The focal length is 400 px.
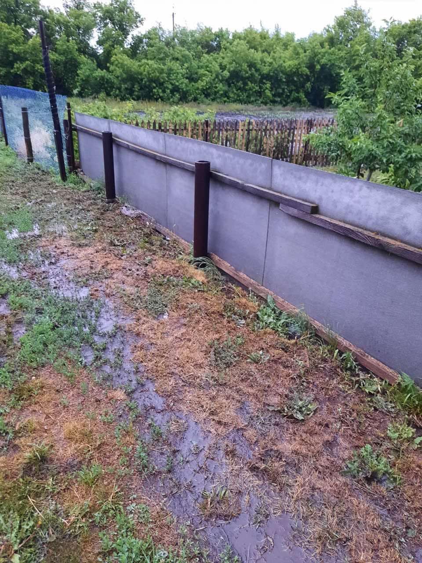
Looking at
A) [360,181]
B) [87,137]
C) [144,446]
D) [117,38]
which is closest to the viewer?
[144,446]

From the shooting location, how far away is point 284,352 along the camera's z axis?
327 cm

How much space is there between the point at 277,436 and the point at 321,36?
3894cm

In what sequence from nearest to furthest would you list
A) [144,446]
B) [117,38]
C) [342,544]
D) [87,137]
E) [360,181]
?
[342,544] < [144,446] < [360,181] < [87,137] < [117,38]

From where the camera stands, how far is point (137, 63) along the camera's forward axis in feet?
78.5

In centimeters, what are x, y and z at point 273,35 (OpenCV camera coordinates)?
(542, -2139, 3500)

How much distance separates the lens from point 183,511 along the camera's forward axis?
2.05 m

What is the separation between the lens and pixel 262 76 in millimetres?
29344

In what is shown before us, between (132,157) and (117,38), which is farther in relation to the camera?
(117,38)

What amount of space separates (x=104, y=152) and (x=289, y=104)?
27.8 meters

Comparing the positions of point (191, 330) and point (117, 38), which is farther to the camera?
point (117, 38)

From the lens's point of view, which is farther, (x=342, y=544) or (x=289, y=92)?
(x=289, y=92)

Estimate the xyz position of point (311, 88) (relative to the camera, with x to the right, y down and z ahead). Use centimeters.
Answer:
(792, -1513, 3153)

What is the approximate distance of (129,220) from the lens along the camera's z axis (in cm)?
609

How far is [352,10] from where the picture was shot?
113ft

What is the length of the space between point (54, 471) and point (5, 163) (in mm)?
8742

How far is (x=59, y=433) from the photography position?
8.09 feet

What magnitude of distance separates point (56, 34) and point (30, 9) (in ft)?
6.23

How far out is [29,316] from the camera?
3.62 meters

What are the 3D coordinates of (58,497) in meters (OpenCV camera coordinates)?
(-0.79, 1.12, 2.09)

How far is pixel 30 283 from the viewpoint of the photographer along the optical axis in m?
4.24

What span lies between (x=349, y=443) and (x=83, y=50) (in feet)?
95.3

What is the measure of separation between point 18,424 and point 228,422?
4.34 feet
